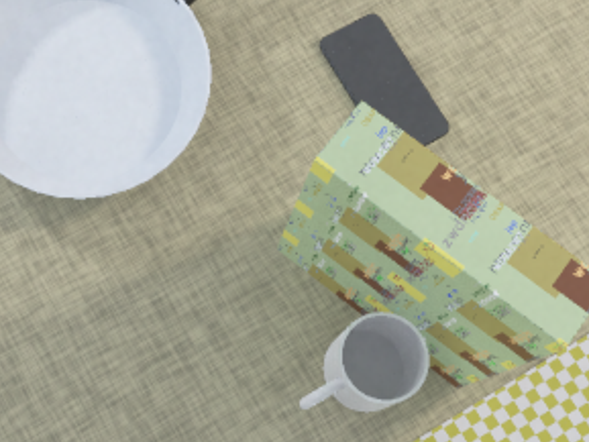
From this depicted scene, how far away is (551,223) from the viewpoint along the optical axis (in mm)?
1089

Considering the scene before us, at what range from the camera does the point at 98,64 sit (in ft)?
3.527

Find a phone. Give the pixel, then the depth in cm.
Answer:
(384, 78), 109.7 cm

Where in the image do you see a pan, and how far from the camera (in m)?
(94, 66), 1.074 m

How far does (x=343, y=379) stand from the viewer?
946 mm

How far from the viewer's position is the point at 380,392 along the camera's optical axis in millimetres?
1032

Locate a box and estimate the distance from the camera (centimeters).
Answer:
(435,253), 77.1 centimeters

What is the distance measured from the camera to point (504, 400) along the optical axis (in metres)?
1.843

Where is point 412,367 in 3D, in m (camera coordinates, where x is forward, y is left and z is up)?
(0.999, -0.100, -0.124)

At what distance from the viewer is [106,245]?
3.411 ft

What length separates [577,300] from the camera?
767mm

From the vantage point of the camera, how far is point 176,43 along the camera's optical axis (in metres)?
1.079
